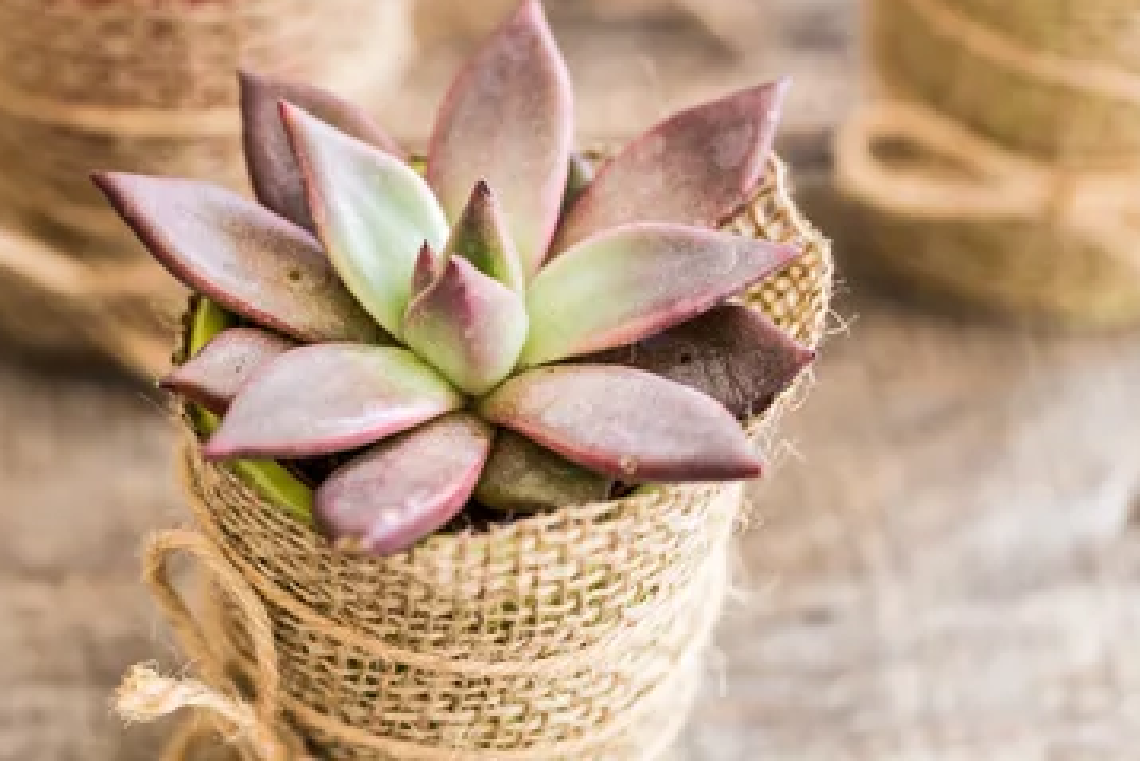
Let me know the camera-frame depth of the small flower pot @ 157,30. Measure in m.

0.487 m

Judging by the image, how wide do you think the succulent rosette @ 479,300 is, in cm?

7.3 cm

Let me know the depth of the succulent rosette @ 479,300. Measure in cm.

42.2 cm

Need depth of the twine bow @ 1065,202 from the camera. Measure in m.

0.515 m

